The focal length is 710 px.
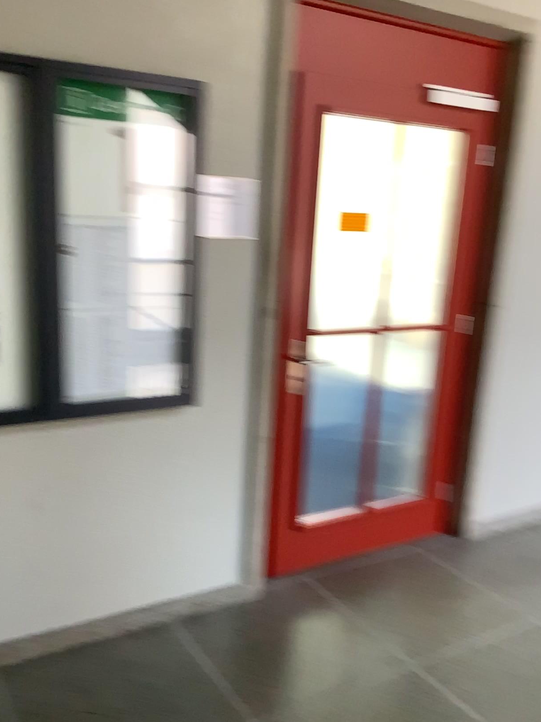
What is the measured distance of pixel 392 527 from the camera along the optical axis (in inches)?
137

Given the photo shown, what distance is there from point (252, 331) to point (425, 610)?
1362mm

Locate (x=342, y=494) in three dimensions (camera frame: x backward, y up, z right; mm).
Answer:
(-3427, -648, 349)

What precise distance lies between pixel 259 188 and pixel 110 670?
1.82m

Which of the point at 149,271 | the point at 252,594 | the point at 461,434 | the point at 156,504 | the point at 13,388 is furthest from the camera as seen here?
the point at 461,434

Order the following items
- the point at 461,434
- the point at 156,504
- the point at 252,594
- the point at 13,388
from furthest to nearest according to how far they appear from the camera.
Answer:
the point at 461,434 > the point at 252,594 > the point at 156,504 > the point at 13,388

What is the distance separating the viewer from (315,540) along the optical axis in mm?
3189

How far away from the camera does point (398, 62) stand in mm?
2924

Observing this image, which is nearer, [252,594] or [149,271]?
[149,271]

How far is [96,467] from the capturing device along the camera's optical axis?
8.27 feet

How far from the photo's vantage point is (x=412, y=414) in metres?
3.62

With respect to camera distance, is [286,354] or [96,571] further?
[286,354]

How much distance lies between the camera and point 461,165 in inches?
131

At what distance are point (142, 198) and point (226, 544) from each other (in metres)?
1.44

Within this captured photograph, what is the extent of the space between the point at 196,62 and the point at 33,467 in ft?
4.94

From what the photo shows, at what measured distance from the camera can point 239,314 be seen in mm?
2784

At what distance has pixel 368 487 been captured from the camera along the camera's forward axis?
11.9 ft

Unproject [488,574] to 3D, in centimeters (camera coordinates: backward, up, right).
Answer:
(-331, -100, 102)

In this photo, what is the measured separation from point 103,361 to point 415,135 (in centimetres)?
176

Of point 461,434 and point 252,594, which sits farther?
point 461,434

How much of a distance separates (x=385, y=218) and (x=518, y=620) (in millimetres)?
1764

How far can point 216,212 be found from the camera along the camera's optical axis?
8.63 feet

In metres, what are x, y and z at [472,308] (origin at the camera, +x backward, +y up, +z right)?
(-3.55, 0.26, 1.00)
